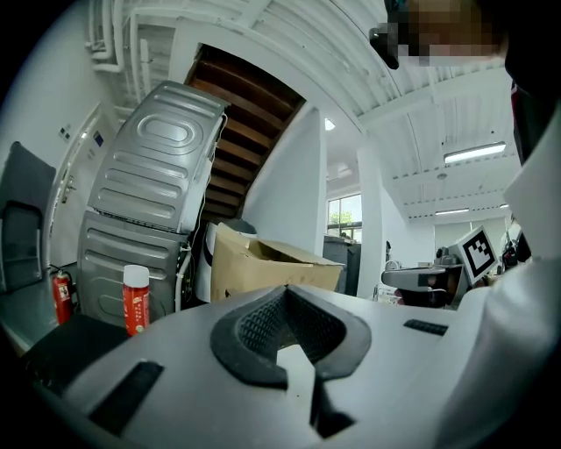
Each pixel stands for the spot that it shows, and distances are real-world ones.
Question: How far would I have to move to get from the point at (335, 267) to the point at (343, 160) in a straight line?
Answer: 2.799 metres

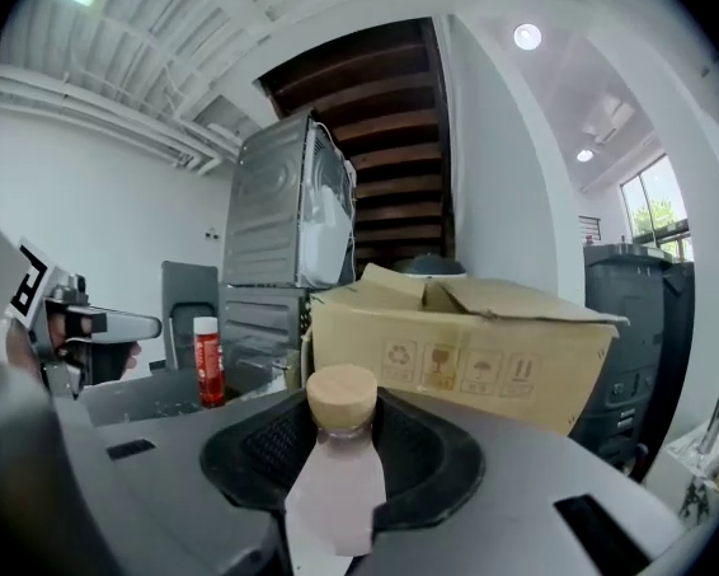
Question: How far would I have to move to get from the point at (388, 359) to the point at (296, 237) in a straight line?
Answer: 0.577 metres

